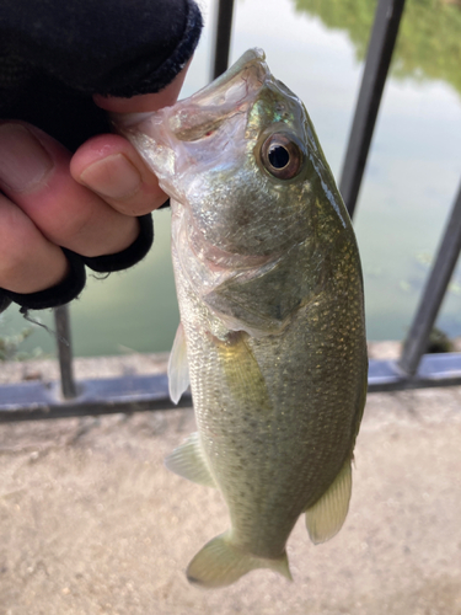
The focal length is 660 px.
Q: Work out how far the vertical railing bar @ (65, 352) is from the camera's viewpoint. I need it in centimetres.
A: 70.0
